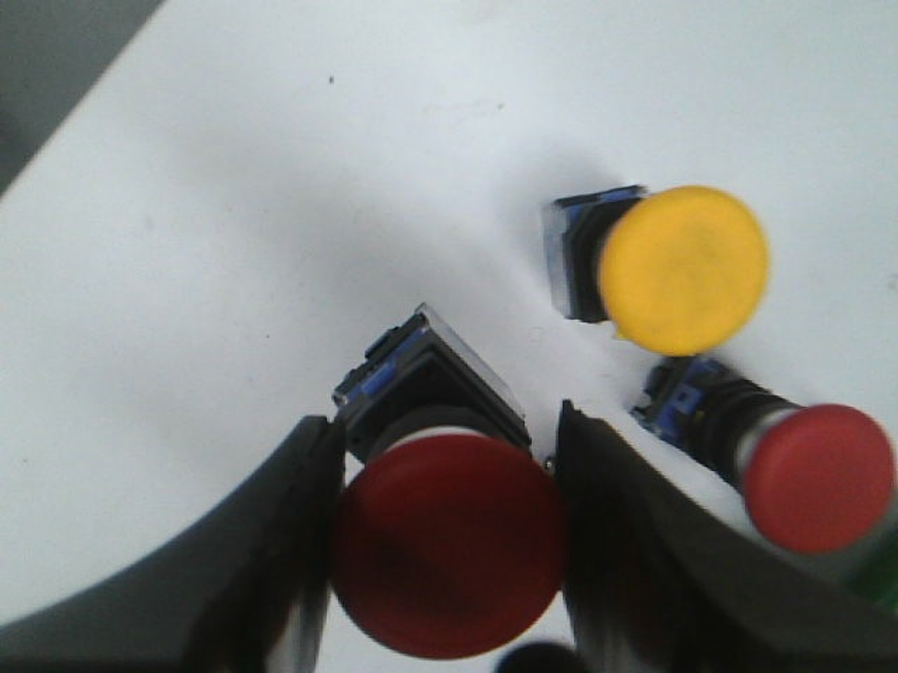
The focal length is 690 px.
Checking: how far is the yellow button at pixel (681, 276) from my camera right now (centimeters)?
The depth of the yellow button at pixel (681, 276) is 15.2 cm.
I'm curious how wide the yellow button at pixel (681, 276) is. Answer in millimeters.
A gripper closing on the yellow button at pixel (681, 276) needs an opening of about 37 mm.
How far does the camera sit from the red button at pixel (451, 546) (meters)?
The distance from the camera to the red button at pixel (451, 546) is 0.105 m.
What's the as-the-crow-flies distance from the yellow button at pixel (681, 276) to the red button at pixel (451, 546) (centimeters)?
As the crow flies, the yellow button at pixel (681, 276) to the red button at pixel (451, 546) is 8.2 cm.
